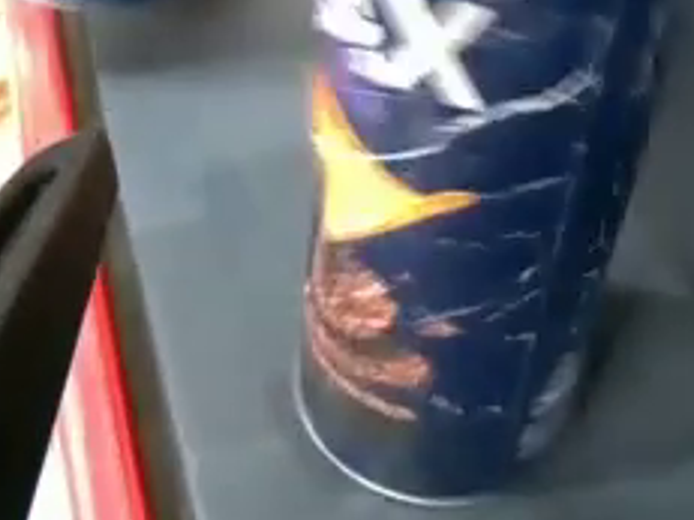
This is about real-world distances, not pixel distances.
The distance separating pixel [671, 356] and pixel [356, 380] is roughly 4.0 inches.
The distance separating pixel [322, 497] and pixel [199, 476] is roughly 1.1 inches.
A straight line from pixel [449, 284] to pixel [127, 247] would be 5.2 inches long.
